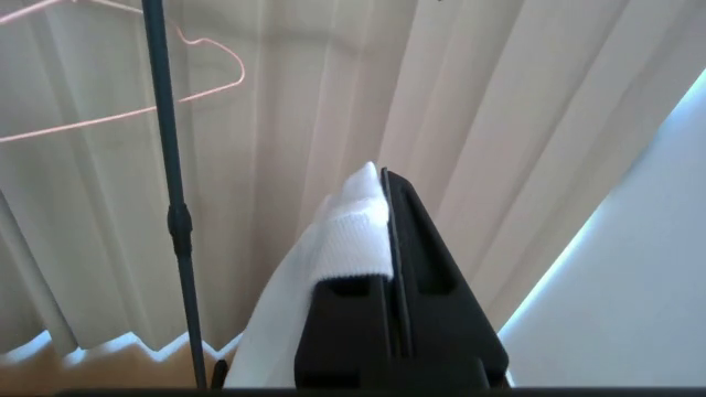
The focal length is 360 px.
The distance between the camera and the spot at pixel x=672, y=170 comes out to 79.9 cm.
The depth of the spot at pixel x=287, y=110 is 74.2 cm.
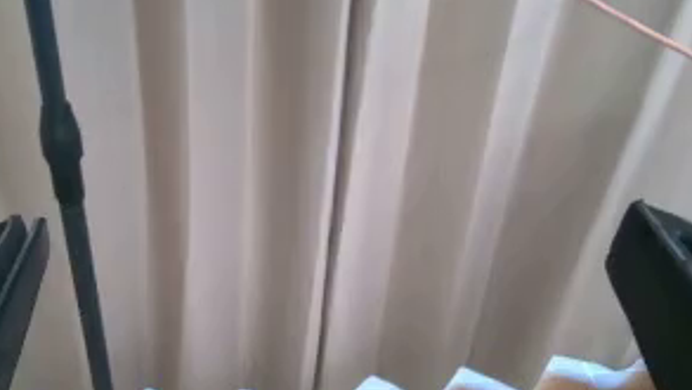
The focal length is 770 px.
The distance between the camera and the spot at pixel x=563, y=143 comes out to 114.1 cm.
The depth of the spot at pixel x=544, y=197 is 120.8 cm.
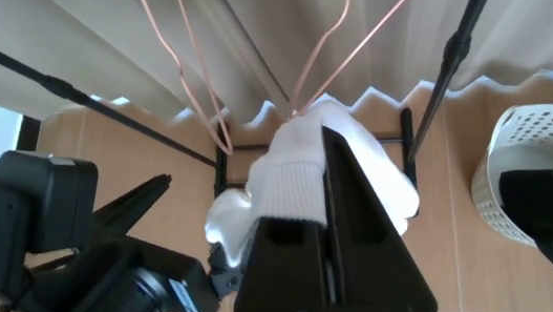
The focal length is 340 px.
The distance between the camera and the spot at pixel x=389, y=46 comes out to 99.3 cm.
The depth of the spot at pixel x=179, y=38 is 92.4 cm.
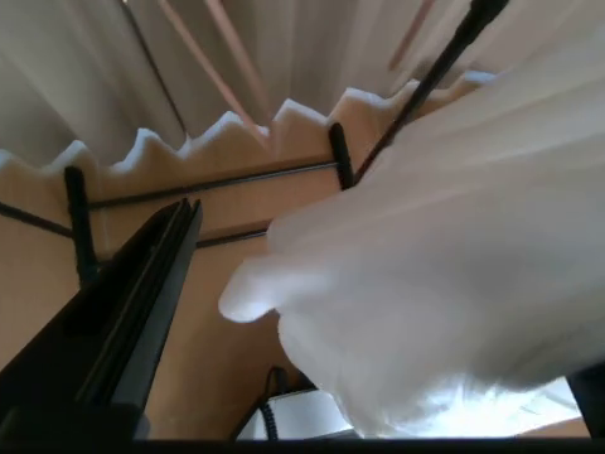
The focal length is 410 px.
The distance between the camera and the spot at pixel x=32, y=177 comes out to 117.1 cm.
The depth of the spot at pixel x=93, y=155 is 112.0 cm.
